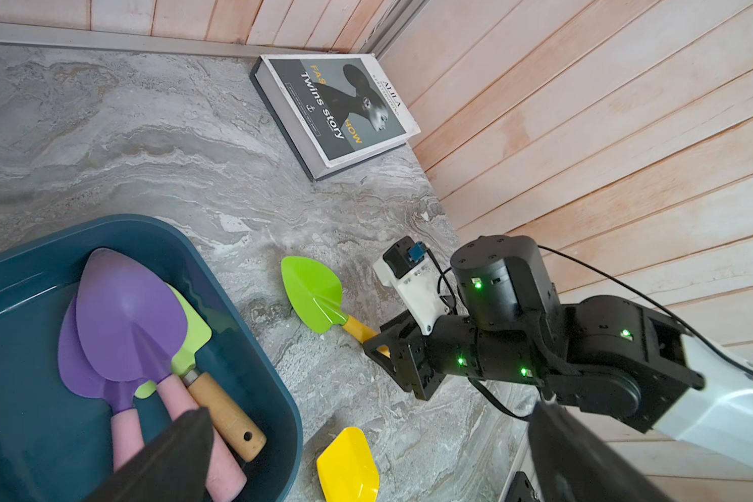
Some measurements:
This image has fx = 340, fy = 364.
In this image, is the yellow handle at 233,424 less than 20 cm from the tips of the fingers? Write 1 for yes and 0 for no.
0
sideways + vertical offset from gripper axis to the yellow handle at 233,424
11.7 cm to the left; 18.4 cm down
